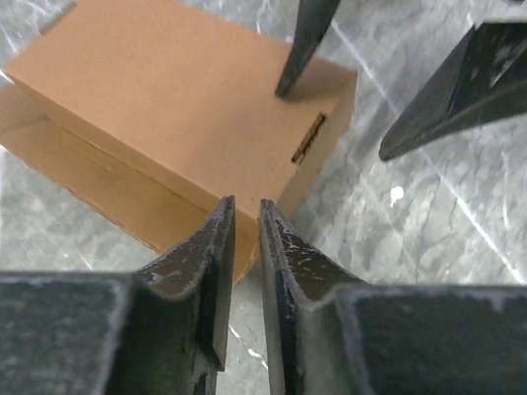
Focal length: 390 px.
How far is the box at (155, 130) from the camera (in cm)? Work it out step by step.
True size ~ 12.6 cm
Edges: (104, 214), (223, 20)
Size in the image = sqrt((223 - 104)**2 + (214 - 20)**2) = 228 px
Distance = focal length * true size / size in the image = 390 * 12.6 / 228 = 21.6 cm
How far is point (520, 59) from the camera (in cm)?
12.7
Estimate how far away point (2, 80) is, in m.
0.296
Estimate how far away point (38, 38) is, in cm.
22.8
